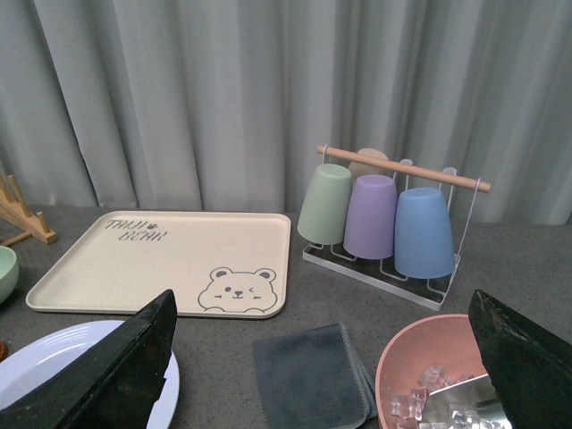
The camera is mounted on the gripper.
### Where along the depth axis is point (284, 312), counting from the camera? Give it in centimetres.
50.3 centimetres

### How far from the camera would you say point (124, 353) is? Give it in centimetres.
7.3 centimetres

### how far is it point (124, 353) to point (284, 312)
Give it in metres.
0.443 metres

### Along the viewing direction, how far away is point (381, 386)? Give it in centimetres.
30.3 centimetres

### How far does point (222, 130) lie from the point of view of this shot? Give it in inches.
26.3 inches

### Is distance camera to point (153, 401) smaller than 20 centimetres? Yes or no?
yes

